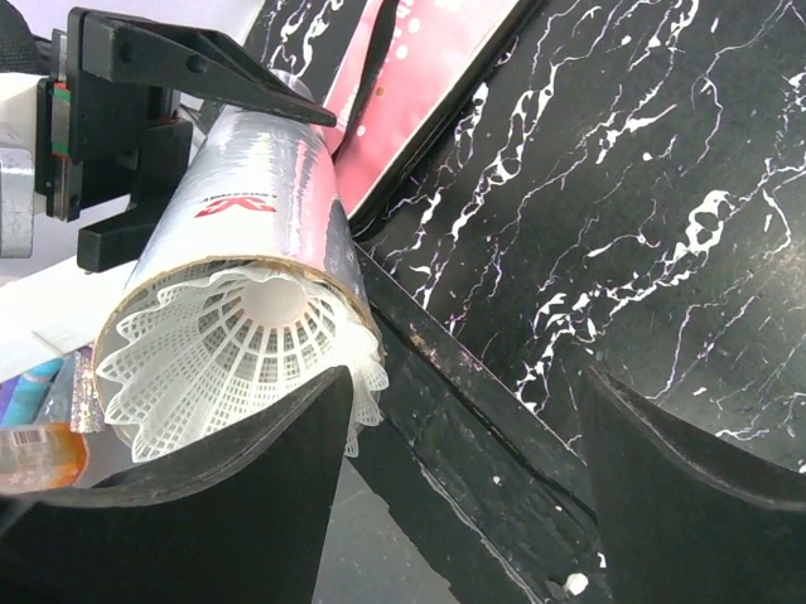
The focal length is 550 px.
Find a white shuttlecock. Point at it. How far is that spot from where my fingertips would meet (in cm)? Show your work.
Where the fingertips would meet: pixel (464, 381), depth ≈ 14.9 cm
White shuttlecock: pixel (233, 331), depth ≈ 15.3 cm
Ahead = object depth − fingertip depth = 15.3 − 14.9 = 0.4 cm
Right of the fingertips ≈ -6.5 cm
Down from the fingertips ≈ -1.4 cm
Distance = √(ahead² + right² + down²) = √(0.4² + (-6.5)² + (-1.4)²) = 6.7 cm
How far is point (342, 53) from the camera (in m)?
0.534
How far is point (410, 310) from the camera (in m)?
0.481
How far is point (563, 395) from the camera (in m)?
0.397
